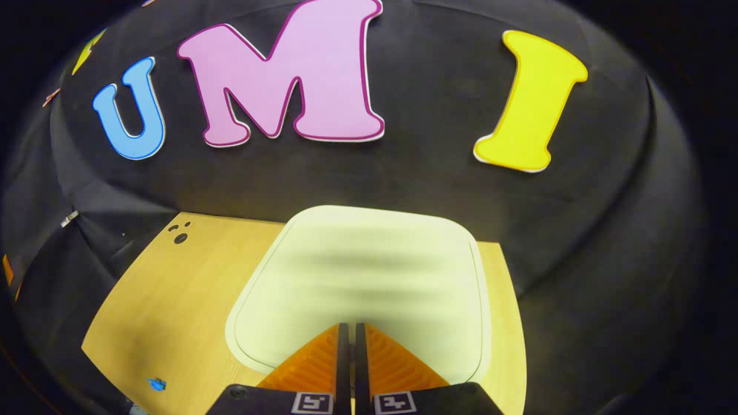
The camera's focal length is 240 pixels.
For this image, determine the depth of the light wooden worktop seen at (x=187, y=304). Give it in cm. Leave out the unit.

38.3

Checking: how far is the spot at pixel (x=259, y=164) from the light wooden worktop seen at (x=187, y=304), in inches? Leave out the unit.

15.6

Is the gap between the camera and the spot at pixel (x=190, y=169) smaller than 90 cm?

yes

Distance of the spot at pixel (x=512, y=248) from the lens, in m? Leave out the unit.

0.562

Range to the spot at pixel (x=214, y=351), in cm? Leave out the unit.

29.7

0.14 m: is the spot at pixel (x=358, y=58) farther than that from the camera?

yes

